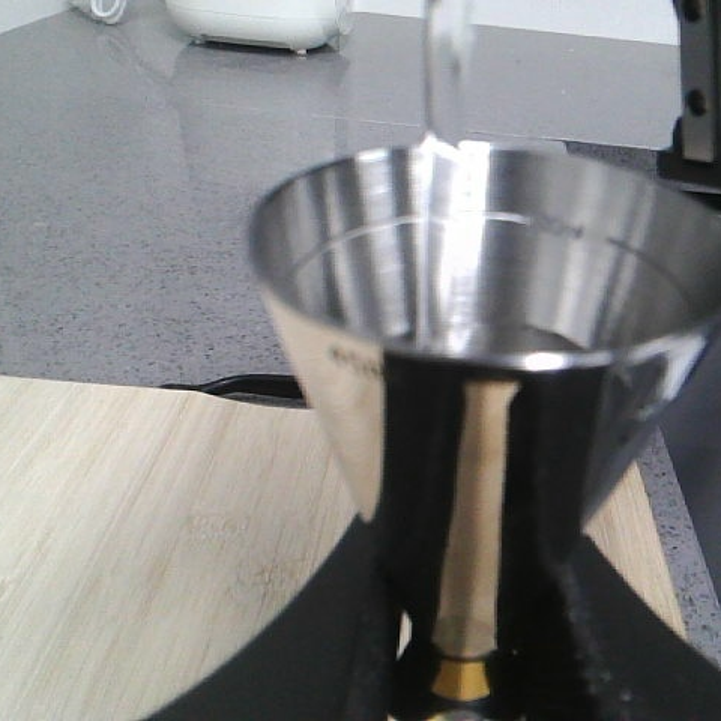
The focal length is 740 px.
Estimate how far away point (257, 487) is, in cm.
26.0
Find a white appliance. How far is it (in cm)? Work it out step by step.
Location: (301, 26)
Edge pixels: (181, 27), (349, 27)
Apparent size = 349 - 181 = 168 px
Physical size ≈ 19.8 cm
Distance = focal length × physical size / apparent size = 740 × 19.8 / 168 = 87.2 cm
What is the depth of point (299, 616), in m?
0.07
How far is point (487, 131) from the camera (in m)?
0.72
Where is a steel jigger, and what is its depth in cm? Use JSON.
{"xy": [493, 314], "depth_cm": 10.1}
